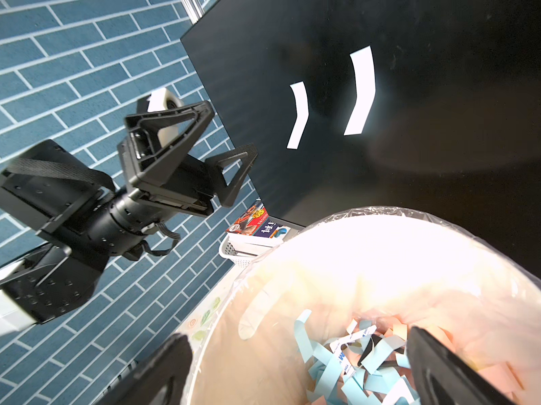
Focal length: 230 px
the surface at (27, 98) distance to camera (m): 0.542
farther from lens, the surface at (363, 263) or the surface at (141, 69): surface at (141, 69)
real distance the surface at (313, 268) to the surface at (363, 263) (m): 0.064
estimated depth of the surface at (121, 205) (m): 0.261
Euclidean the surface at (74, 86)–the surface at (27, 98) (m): 0.087
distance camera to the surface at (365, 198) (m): 0.296
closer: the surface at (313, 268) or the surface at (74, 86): surface at (313, 268)
